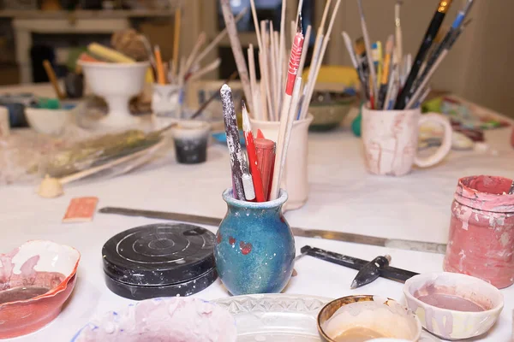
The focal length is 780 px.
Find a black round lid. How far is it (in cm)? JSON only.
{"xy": [159, 254], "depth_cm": 73.0}
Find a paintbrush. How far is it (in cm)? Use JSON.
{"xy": [285, 111], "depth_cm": 68.7}
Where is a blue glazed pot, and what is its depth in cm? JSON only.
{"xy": [254, 246], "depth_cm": 67.7}
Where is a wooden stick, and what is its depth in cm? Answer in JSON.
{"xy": [284, 138], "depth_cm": 69.3}
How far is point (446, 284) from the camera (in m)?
0.686
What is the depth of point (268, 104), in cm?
87.9
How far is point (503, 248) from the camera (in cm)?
70.6
